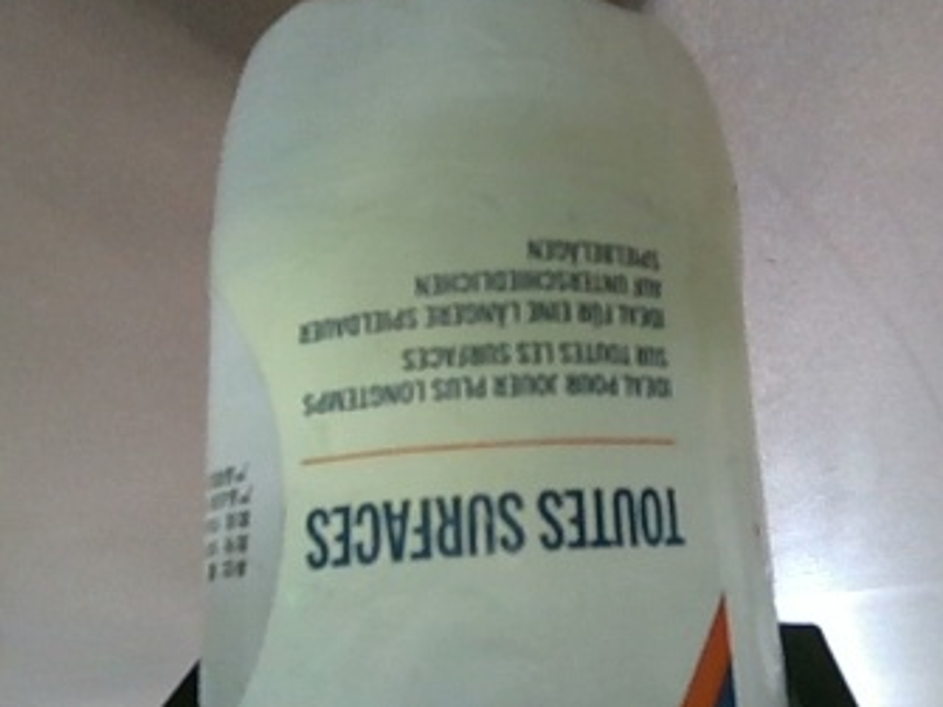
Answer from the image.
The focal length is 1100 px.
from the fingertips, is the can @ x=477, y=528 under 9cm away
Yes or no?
yes
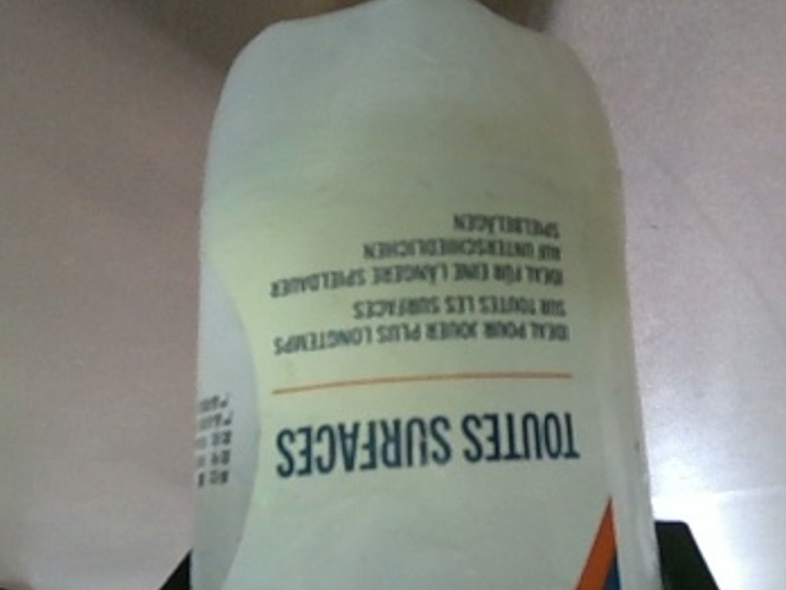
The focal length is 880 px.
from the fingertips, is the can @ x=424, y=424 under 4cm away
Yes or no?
no
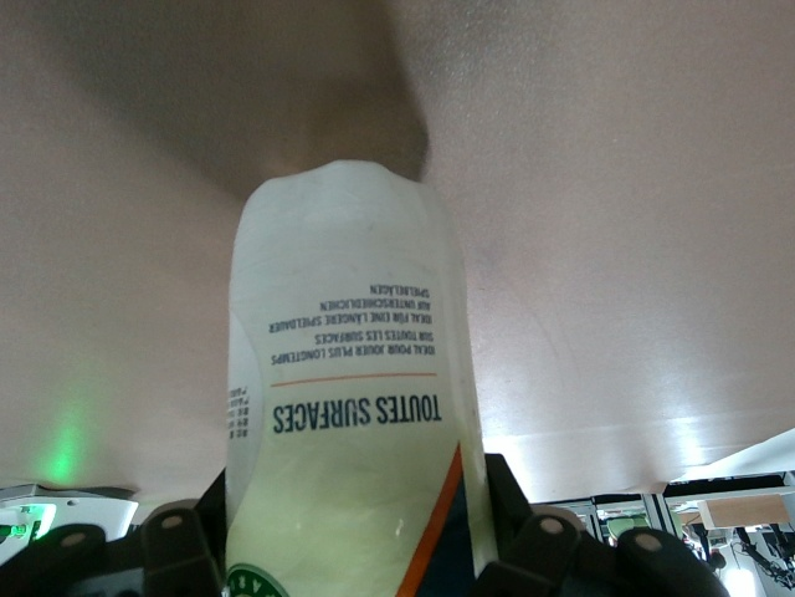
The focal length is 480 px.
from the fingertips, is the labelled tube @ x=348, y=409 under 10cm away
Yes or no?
yes
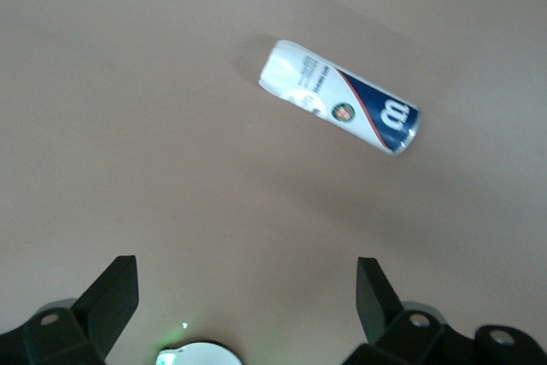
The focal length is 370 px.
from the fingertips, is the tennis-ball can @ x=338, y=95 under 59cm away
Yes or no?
yes
